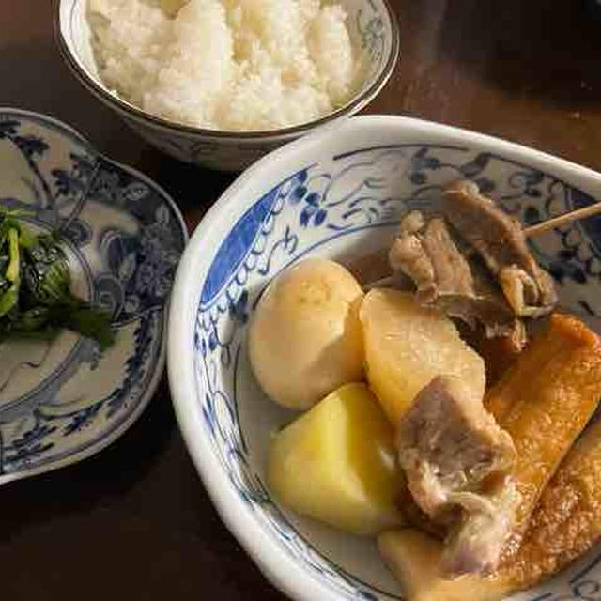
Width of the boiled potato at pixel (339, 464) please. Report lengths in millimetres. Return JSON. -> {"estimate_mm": 44}
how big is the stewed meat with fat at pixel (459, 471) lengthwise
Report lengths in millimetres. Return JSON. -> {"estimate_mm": 66}
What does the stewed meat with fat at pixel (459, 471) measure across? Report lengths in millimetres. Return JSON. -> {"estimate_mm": 36}
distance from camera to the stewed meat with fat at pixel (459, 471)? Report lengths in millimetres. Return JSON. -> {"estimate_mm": 523}
